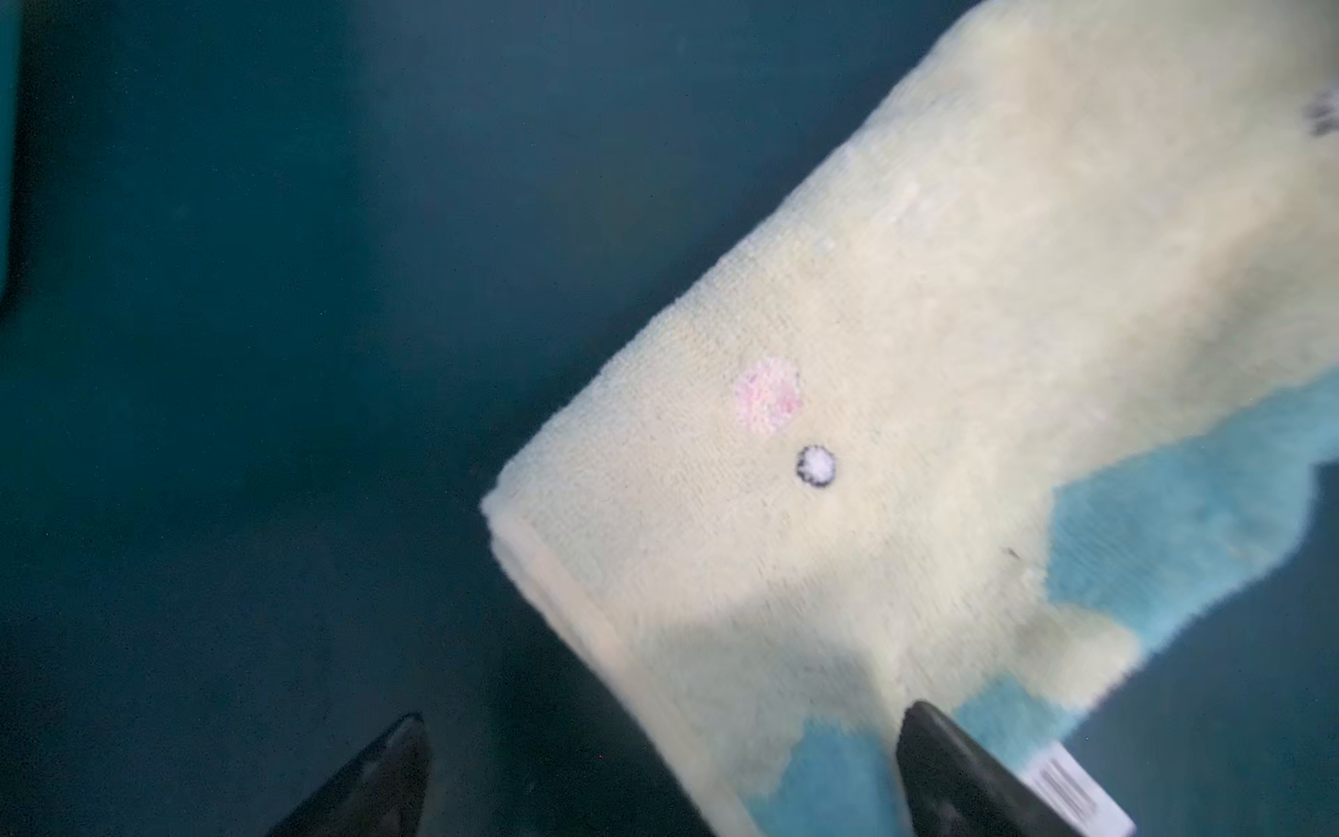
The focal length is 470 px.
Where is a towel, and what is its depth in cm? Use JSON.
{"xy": [969, 428], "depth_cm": 10.8}
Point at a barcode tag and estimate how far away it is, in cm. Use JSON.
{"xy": [1057, 780], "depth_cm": 10.9}
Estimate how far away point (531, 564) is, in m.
0.104
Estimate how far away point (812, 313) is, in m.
0.108
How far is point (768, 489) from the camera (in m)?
0.108
